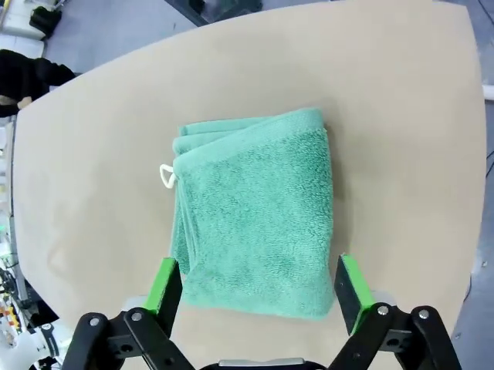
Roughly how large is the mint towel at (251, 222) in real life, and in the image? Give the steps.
True span ≈ 18.9 cm
Edge pixels: (251, 117), (252, 312)
Span in pixels = √((252 - 251)² + (312 - 117)²) = 195 px
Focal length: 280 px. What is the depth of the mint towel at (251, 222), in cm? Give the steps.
Distance from the camera = focal length × true span / span in pixels = 280 × 18.9 / 195 = 27.1 cm
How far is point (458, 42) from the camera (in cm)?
17.8
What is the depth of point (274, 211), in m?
0.242
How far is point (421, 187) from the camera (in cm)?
20.8
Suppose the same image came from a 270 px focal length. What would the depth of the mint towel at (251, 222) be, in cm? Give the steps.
Distance from the camera = focal length × true span / span in pixels = 270 × 18.9 / 195 = 26.2 cm
